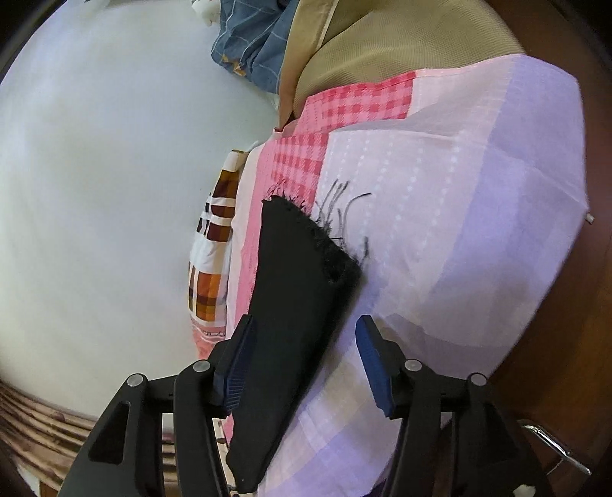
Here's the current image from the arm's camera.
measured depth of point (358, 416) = 13 centimetres
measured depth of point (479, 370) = 7 centimetres
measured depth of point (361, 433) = 12 centimetres
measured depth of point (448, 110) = 9 centimetres
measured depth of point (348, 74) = 24 centimetres
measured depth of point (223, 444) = 77 centimetres
